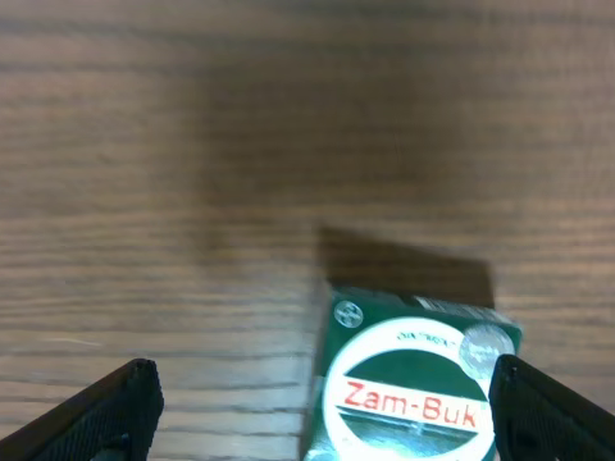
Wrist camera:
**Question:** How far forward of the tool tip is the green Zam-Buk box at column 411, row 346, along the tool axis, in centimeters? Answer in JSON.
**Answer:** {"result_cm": 3.0}

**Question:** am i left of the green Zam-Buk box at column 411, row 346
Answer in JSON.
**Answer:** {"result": true}

